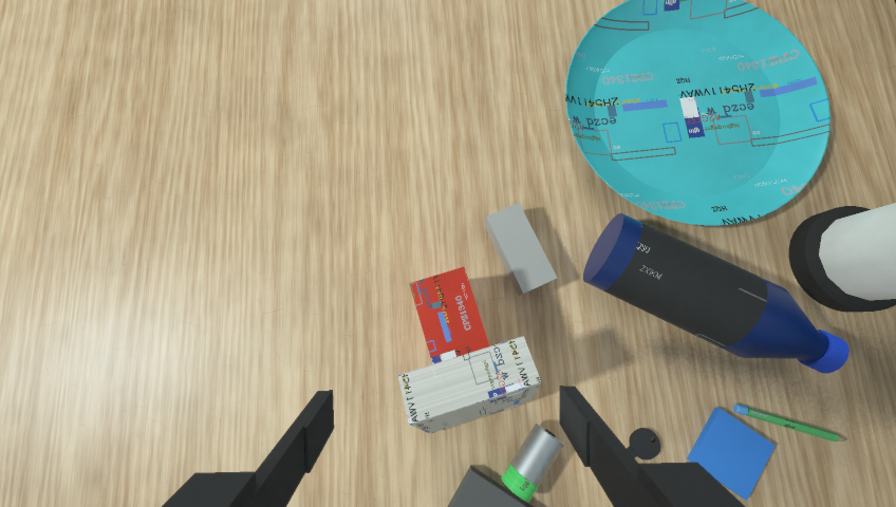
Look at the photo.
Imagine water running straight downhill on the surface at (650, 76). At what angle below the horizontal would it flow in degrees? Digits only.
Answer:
0
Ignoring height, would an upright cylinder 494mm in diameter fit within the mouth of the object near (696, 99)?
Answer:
nope
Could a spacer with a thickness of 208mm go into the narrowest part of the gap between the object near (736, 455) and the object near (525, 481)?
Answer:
nope
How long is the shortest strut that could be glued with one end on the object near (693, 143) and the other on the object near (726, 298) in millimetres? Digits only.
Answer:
22
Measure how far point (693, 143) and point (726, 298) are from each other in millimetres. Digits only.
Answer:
163
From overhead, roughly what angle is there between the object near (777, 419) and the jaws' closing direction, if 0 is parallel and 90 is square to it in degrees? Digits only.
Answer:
17
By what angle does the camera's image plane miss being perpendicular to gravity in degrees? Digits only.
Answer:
11
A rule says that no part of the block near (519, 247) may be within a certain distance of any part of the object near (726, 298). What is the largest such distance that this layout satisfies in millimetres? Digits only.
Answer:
23
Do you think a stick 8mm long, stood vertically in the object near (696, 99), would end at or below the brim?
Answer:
yep
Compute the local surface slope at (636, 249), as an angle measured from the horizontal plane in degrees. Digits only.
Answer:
2
